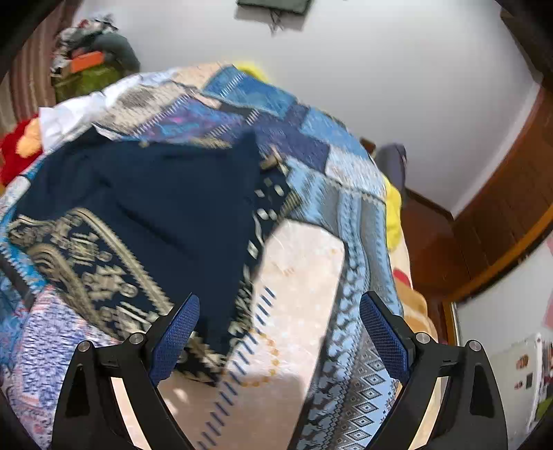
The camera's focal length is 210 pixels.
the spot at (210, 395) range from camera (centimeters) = 12.3
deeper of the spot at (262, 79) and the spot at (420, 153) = spot at (420, 153)
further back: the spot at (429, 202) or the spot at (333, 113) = spot at (429, 202)
